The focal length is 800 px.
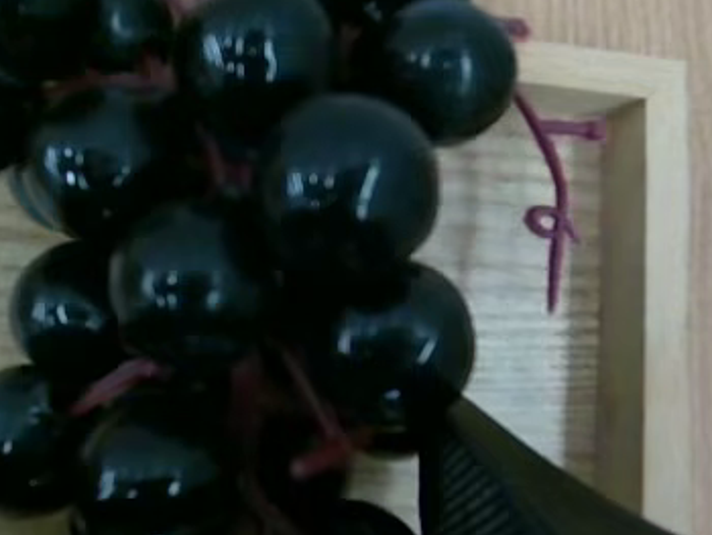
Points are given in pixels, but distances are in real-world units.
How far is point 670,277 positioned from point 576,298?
0.017 meters

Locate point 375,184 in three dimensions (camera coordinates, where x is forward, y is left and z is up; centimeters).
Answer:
(8.2, -0.2, 0.9)

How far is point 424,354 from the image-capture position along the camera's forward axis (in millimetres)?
95

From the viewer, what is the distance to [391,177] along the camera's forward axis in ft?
0.271

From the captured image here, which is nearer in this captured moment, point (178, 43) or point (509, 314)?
point (178, 43)

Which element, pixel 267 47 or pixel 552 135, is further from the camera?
pixel 552 135

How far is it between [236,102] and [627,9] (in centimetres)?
10.8

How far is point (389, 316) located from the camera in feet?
0.309

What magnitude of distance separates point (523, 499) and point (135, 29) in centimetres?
7.2

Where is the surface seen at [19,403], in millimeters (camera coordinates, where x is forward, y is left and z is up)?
(102, 44, -18)

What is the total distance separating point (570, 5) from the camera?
0.162m

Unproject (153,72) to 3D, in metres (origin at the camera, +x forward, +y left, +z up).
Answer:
(0.102, 0.027, 0.026)

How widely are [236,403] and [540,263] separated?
6.9 cm

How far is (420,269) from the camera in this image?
99 mm

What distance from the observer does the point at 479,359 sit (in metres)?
0.144

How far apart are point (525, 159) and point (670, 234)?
0.028m

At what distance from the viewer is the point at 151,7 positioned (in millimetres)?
100

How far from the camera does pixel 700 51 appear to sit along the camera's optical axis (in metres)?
0.166

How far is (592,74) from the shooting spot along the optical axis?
0.136 meters

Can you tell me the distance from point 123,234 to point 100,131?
13 mm
